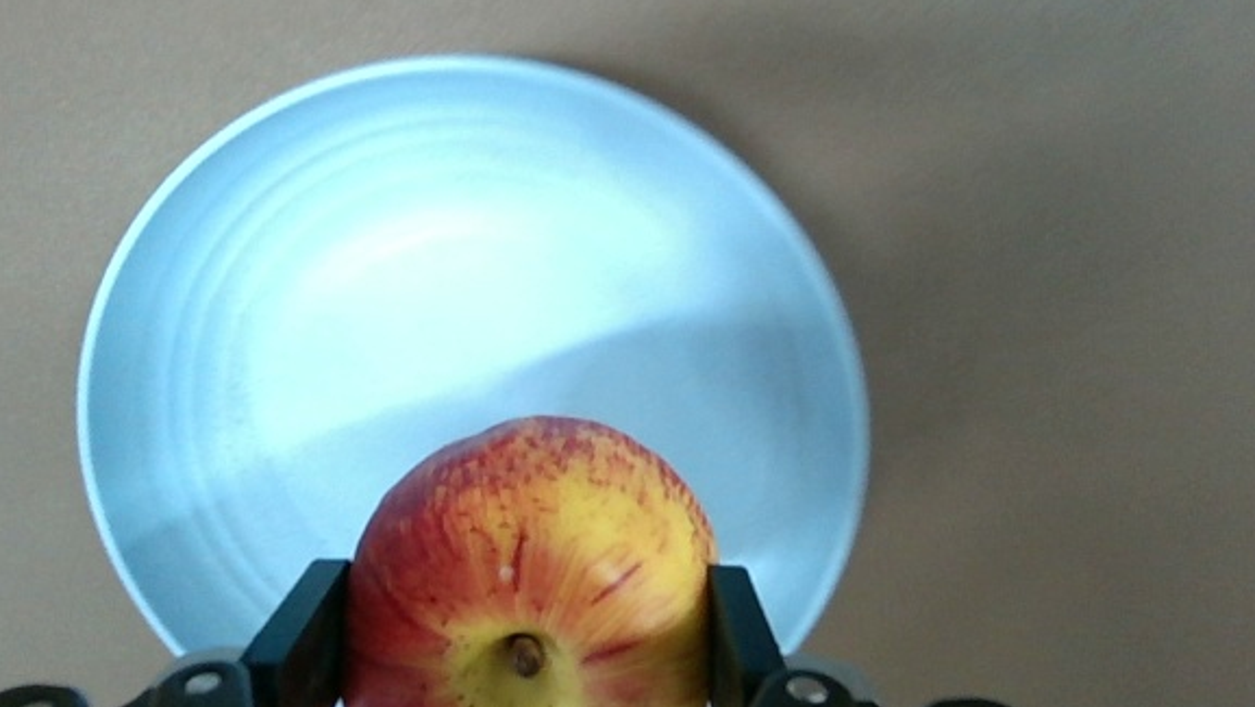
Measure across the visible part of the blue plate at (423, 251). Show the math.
Physical size ≈ 18.8 cm
Edges: (82, 358), (855, 349)
Apparent size = √((855 - 82)² + (358 - 349)²) = 773 px
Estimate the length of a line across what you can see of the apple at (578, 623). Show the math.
Physical size ≈ 6.0 cm
Edges: (348, 613), (706, 630)
Apparent size = √((706 - 348)² + (630 - 613)²) = 358 px
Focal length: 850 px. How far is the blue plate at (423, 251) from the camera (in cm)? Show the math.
Distance = focal length × physical size / apparent size = 850 × 18.8 / 773 = 20.7 cm
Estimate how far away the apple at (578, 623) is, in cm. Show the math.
Distance = focal length × physical size / apparent size = 850 × 6.0 / 358 = 14.2 cm
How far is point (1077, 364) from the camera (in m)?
0.228
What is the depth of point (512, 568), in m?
0.131
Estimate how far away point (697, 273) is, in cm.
21.3
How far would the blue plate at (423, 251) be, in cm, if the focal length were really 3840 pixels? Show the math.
Distance = focal length × physical size / apparent size = 3840 × 18.8 / 773 = 93.4 cm
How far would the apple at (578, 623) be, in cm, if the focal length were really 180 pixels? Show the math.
Distance = focal length × physical size / apparent size = 180 × 6.0 / 358 = 3.0 cm
